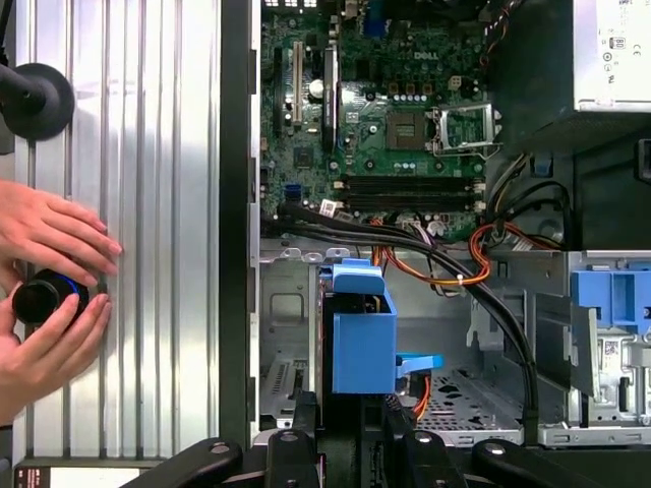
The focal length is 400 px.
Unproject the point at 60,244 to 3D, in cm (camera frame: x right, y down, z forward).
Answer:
(-27.1, -0.4, 40.8)

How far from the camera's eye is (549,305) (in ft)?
1.03

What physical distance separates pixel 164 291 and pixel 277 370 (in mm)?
157

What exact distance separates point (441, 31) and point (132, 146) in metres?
0.36

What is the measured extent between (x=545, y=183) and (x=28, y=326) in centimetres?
54.0

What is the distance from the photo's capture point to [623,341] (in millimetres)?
290

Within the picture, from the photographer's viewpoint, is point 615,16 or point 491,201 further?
point 491,201

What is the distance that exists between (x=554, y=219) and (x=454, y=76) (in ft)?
0.63

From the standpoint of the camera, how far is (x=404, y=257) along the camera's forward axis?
1.468 ft

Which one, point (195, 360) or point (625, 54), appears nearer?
point (625, 54)

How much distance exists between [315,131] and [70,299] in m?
0.30

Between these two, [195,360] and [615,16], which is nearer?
[615,16]

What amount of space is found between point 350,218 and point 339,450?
305 mm

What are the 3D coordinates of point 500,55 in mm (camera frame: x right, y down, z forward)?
(180, -199, 410)

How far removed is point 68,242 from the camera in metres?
0.41

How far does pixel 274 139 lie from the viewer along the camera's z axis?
428 mm

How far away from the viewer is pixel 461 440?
281mm

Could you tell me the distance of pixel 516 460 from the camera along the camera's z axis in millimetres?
99

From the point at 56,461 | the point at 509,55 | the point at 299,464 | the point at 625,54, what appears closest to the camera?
the point at 299,464

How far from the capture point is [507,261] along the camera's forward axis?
1.274ft

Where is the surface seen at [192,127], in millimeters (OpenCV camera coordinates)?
(-148, -135, 445)

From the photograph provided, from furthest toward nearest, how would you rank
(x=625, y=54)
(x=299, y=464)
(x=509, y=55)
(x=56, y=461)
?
1. (x=56, y=461)
2. (x=509, y=55)
3. (x=625, y=54)
4. (x=299, y=464)

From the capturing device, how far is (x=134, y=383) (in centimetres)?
44.3
